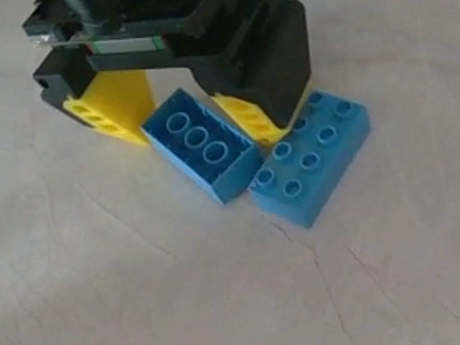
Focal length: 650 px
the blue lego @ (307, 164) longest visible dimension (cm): 6.5
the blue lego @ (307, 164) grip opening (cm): 3.4
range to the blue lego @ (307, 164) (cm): 31.3
